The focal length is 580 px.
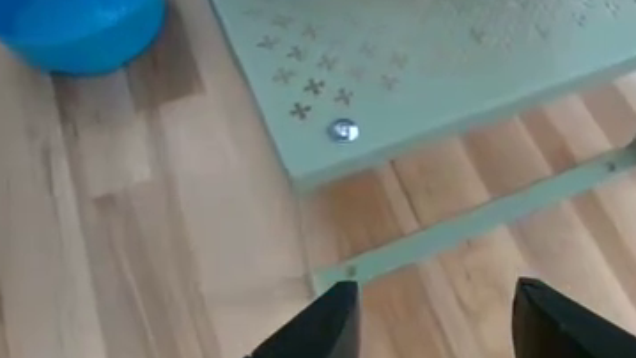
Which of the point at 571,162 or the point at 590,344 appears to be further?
the point at 571,162

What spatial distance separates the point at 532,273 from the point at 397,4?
0.558 ft

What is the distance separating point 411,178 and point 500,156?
0.187 ft

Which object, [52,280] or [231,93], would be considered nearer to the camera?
[52,280]

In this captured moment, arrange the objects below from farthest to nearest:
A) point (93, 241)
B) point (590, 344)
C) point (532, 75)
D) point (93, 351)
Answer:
point (93, 241), point (93, 351), point (532, 75), point (590, 344)

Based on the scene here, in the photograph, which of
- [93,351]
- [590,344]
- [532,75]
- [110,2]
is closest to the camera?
[590,344]

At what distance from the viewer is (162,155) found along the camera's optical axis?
14.00 inches

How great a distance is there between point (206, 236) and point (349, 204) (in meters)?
0.082

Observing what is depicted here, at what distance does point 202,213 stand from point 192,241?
0.058 feet

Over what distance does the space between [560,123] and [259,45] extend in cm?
22.3

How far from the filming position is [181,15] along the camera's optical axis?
409 mm

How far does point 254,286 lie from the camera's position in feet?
1.025

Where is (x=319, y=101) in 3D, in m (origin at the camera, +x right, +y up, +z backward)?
(0.001, 0.026, -0.201)

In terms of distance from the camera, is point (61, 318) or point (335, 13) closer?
point (335, 13)

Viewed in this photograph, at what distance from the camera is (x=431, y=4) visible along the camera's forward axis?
0.220 meters

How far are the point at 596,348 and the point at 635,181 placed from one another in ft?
0.991

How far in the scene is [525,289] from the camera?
0.313 feet

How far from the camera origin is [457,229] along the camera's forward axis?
12.64 inches

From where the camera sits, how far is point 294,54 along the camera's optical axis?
0.211m

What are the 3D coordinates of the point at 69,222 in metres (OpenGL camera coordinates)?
(-0.136, -0.025, -0.337)

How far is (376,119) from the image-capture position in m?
0.196

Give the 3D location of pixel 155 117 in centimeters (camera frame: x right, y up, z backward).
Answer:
(-9.8, 3.7, -36.9)

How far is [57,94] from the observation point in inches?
15.00
